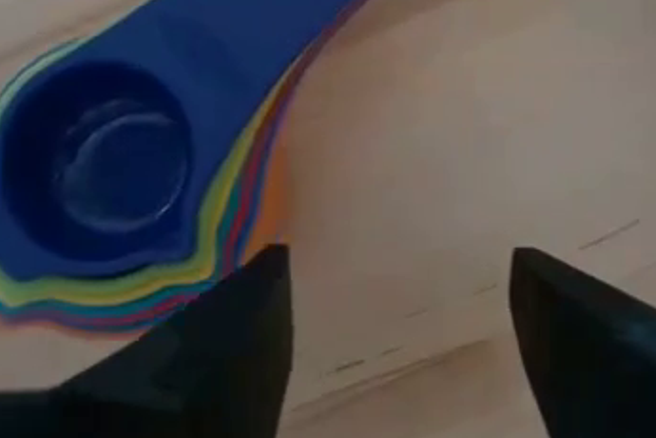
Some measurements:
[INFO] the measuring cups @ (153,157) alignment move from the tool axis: 0.063 m left, 0.005 m up.
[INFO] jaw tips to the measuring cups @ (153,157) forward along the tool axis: 0.055 m.
